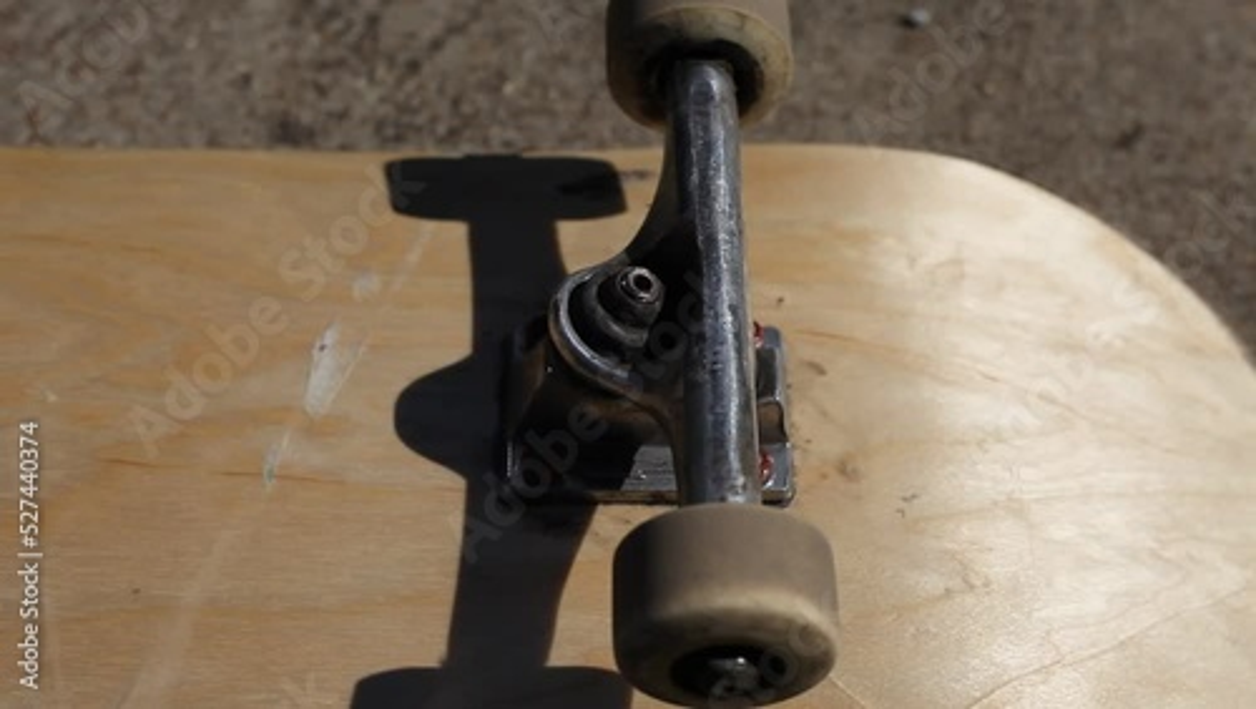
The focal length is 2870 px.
Along the viewing direction, how far away is the skateboard truck at <661, 343> in cm? Just the number. 83.3
Depth reading at the surface at <785, 325> in cm? Just the number. 91.0
Could you estimate how far the surface at <109, 448> is from the camera in cm? Just the number. 85.8
